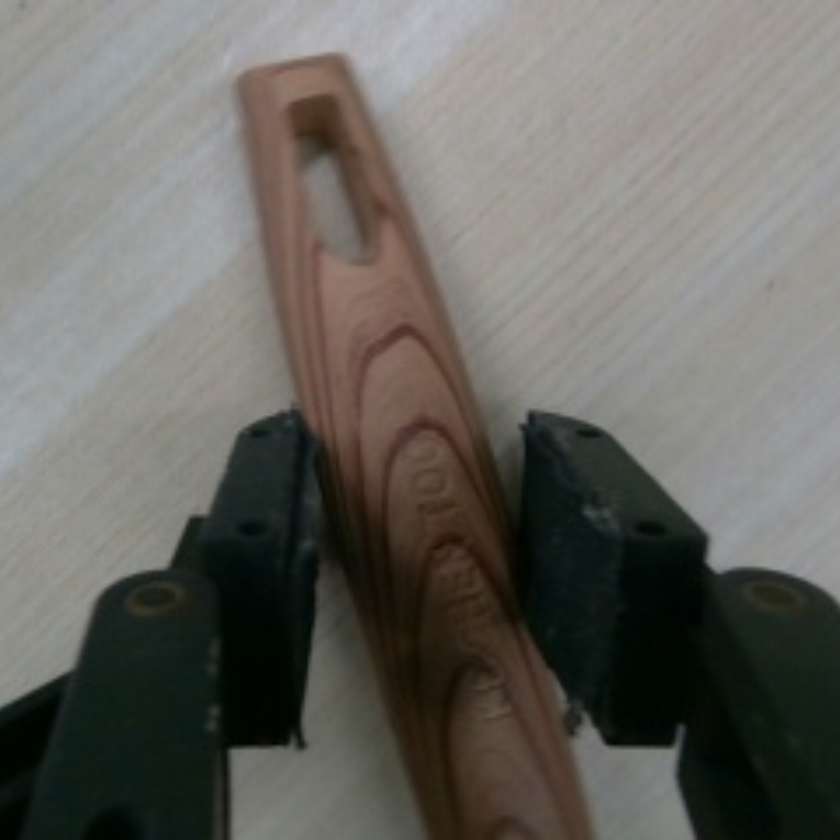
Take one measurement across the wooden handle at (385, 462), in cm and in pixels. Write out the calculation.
Real size: about 2.0 cm
Edge pixels: (326, 479), (485, 436)
Apparent size = sqrt((485 - 326)^2 + (479 - 436)^2) = 165 px
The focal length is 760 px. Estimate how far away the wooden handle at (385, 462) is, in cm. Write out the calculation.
Distance = focal length * real size / apparent size = 760 * 2.0 / 165 = 9.2 cm
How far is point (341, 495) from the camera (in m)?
0.094
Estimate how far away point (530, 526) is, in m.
0.092
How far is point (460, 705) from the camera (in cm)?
8.9
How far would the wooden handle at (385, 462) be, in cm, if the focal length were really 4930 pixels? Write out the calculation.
Distance = focal length * real size / apparent size = 4930 * 2.0 / 165 = 59.8 cm
